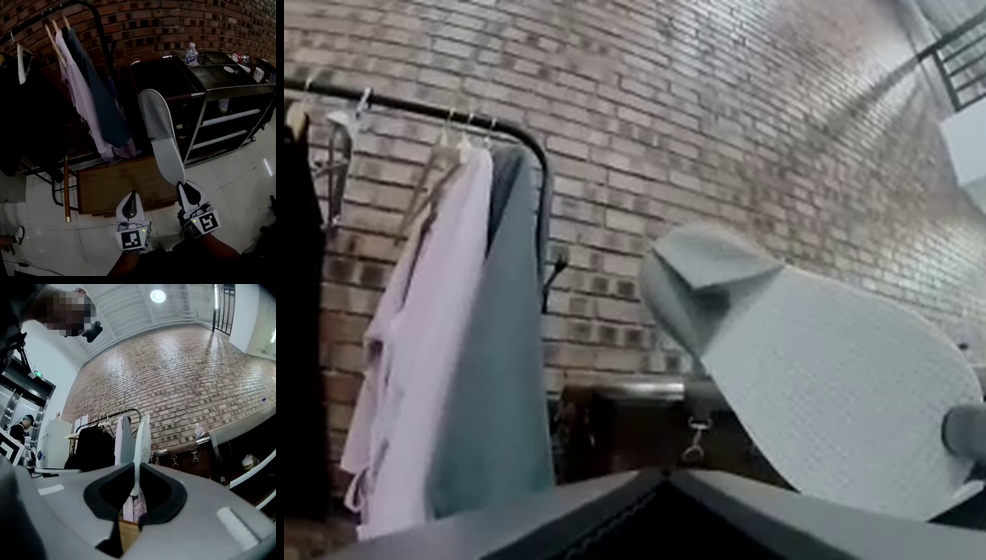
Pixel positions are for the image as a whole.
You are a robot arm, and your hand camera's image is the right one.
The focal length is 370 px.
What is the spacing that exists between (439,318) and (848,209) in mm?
1620

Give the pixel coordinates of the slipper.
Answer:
(865, 395)

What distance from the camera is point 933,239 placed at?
1820 millimetres

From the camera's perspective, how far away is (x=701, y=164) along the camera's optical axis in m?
1.160

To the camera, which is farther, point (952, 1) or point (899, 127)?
point (952, 1)

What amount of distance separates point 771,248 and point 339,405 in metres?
1.242

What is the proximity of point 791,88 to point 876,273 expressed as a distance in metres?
0.929

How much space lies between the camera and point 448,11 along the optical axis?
0.921 m

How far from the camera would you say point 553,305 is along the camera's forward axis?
2.826ft

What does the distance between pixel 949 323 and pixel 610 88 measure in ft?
6.966

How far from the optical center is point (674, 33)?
4.214 ft

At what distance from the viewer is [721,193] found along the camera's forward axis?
116.1 centimetres

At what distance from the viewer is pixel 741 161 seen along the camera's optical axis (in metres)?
1.241

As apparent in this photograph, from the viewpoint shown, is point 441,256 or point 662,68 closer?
point 441,256

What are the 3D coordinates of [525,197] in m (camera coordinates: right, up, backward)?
(-0.133, 0.101, -0.444)

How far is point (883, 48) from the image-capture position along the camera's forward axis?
91.88 inches

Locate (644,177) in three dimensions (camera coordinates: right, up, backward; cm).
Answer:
(2.6, 29.7, -105.6)

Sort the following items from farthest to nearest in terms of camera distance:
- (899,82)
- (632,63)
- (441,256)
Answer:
(899,82) > (632,63) > (441,256)
